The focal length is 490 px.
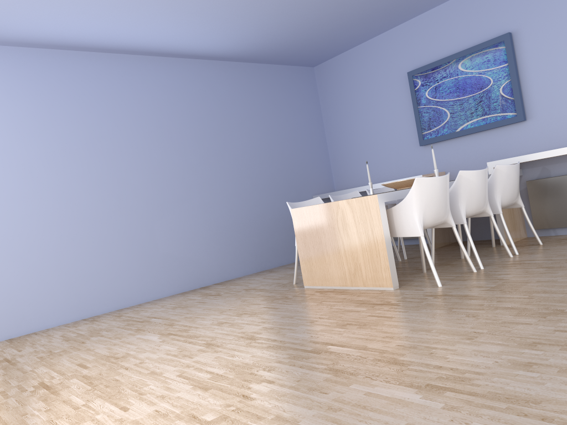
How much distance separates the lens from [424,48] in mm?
5759

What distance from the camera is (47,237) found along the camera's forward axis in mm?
4693

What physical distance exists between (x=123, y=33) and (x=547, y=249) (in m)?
4.39

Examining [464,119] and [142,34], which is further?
[464,119]

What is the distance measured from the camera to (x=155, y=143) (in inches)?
216

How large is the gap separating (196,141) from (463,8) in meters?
3.33

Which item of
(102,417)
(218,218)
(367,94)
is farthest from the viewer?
(367,94)

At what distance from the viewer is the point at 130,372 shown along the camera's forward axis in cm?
266

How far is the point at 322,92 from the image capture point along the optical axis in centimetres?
712

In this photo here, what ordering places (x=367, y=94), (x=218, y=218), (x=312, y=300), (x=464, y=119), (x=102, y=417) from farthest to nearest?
1. (x=367, y=94)
2. (x=218, y=218)
3. (x=464, y=119)
4. (x=312, y=300)
5. (x=102, y=417)

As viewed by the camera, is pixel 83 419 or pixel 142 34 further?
pixel 142 34

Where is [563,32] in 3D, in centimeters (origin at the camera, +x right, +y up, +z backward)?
(264, 170, -462)

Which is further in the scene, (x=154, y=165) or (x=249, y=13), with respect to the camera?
(x=154, y=165)

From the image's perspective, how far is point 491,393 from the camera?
165 cm

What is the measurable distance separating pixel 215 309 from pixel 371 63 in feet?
12.9

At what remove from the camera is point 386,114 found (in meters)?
6.31

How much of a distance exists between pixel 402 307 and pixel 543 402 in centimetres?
152

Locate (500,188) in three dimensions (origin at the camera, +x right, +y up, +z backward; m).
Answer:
(1.91, 0.21, -4.32)

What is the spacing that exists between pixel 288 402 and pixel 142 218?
382cm

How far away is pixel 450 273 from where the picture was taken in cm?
388

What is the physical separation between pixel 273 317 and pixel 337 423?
5.85ft

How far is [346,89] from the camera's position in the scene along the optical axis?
22.2 ft

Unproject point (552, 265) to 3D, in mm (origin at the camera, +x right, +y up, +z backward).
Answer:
(1934, -380, -3525)
